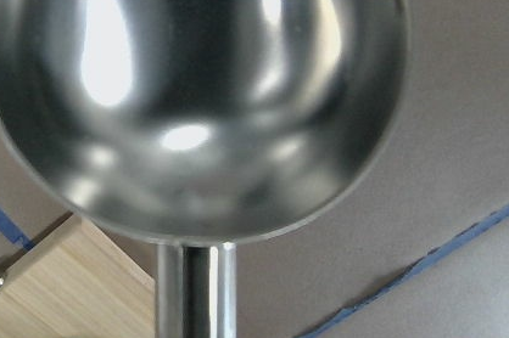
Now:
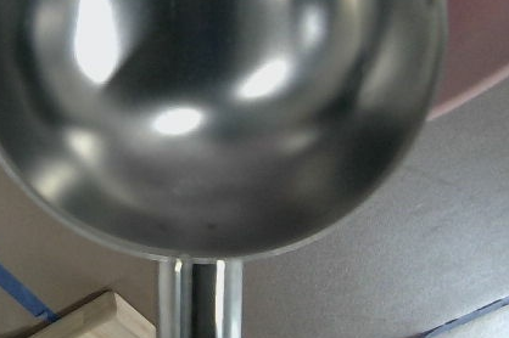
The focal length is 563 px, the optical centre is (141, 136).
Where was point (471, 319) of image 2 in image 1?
[454, 248]
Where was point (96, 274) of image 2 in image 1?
hidden
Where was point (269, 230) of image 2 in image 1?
on the gripper
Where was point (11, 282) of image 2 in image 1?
out of view
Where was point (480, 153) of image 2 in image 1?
hidden
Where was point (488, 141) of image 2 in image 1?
hidden
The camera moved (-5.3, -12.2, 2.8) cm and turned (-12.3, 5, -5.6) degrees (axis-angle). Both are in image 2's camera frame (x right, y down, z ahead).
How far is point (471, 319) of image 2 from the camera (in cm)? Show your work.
Same point in image 1: (454, 248)
Lens distortion: small
Without the rotation = (454, 248) rotated by (12.3, -5, 5.6) degrees = (380, 149)
Parallax in y = 149 - 319 = -170 px
Pixels from centre = 149 - 136 = 13 px
Depth = (focal length · move down - pixels from centre · move ahead) / parallax = (563 · (-12.2) - 13 · 2.8) / (-170) = (-6868.6 - 36.4) / (-170) = -6905 / (-170) = 40.6 cm
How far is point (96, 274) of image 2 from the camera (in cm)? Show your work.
Same point in image 1: hidden, so can't triangulate
Depth ≈ 31.0 cm
